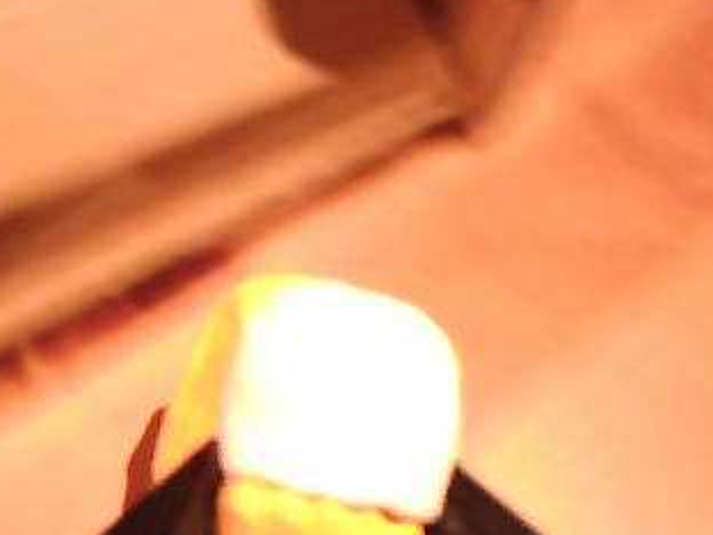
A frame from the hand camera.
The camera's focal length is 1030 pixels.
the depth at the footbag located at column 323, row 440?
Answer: 10.4 centimetres
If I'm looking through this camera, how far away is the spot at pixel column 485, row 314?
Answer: 19.4 centimetres
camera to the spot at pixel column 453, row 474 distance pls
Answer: 11.6 centimetres
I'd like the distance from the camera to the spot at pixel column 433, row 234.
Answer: 20.1 centimetres
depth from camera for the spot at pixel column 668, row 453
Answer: 18.8 centimetres
